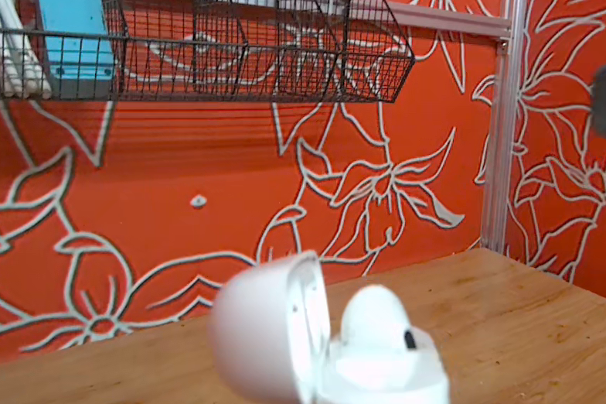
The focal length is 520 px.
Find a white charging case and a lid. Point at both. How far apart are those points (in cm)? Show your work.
White charging case: at (375, 386), depth ≈ 7.8 cm
Lid: at (271, 315), depth ≈ 8.3 cm
Difference in the image plane ≈ 1.9 cm
Depth difference = 8.3 - 7.8 = 0.5 cm
Total distance = √(difference in the image plane² + depth difference²) = √(1.9² + 0.5²) = 2.0 cm
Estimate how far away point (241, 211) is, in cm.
72.4
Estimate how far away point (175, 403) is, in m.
0.50
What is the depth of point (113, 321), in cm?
63.8
